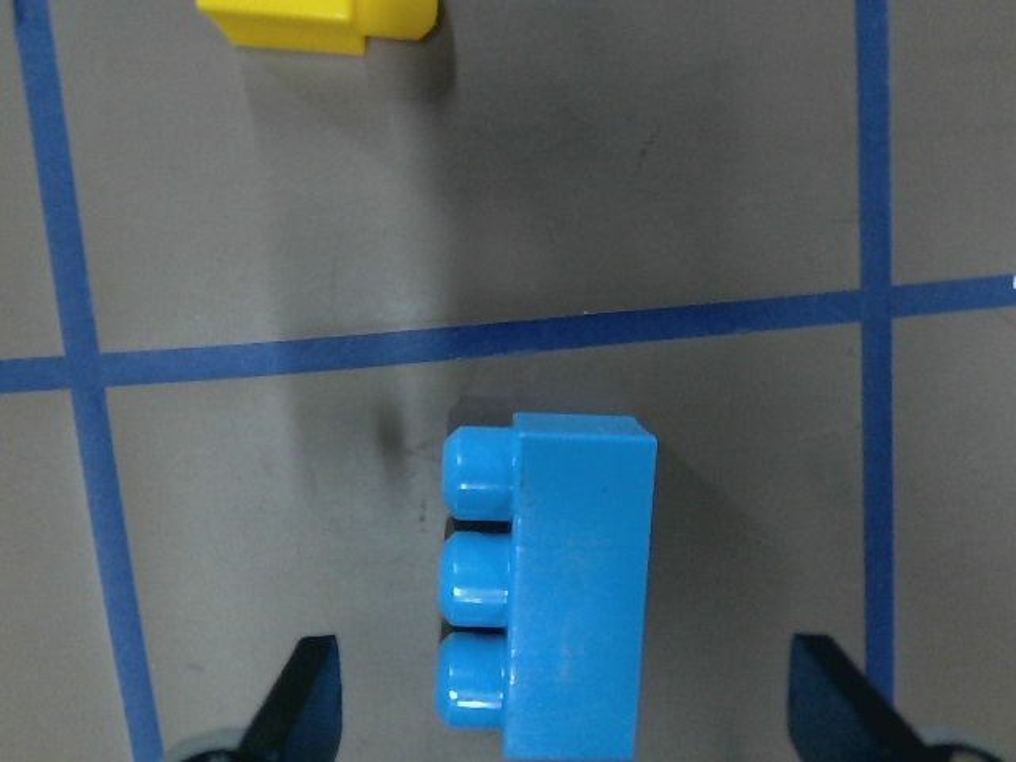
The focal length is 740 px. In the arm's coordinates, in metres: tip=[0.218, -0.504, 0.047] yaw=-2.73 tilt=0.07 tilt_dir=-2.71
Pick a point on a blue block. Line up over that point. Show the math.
Blue block: pixel (548, 589)
Going straight down, the gripper lands at: (549, 584)
Gap right in the image ≈ -0.001 m
Gap up in the image ≈ -0.002 m
Image right, in the arm's axes = (cos(yaw), sin(yaw)) = (cos(-2.73), sin(-2.73)) = (-0.916, -0.400)
Image up, in the arm's axes = (-sin(yaw), cos(yaw)) = (0.400, -0.916)
Move = gap right × image right + gap up × image up = -0.001 × (-0.916, -0.400) + (-0.002) × (0.400, -0.916) = (0.000, 0.002) m
Goal = tip + move = (0.218, -0.504) + (0.000, 0.002) = (0.218, -0.502) m
Distance to move = √(0.000² + 0.002²) = 0.002 m
Already lined up (within 0.02 m)? 0.002 < 0.02, so yes
